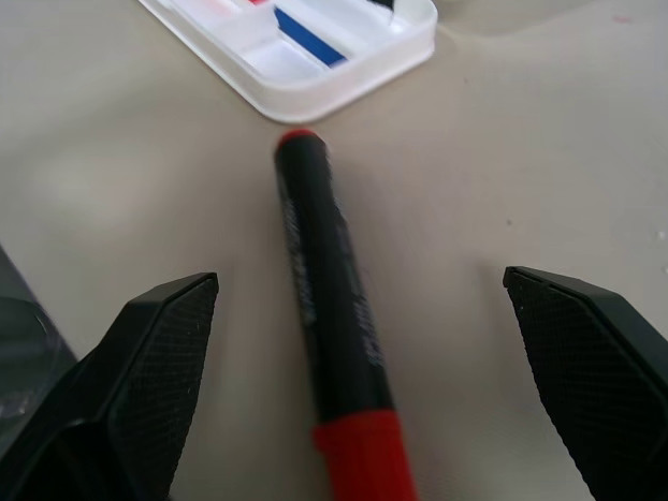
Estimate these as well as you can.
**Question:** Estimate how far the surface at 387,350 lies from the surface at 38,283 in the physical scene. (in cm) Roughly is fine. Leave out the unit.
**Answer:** 11

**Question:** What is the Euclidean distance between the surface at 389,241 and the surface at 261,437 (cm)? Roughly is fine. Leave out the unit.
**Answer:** 7

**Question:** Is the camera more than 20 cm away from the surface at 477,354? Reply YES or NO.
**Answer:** NO

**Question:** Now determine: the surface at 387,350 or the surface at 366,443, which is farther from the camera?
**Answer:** surface at 387,350

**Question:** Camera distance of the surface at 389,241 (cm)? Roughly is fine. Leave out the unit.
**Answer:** 13

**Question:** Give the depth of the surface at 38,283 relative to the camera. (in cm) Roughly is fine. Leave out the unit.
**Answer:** 14

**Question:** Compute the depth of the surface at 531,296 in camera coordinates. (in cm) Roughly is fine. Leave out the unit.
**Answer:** 9

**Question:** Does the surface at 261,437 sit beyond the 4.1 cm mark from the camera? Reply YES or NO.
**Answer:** YES

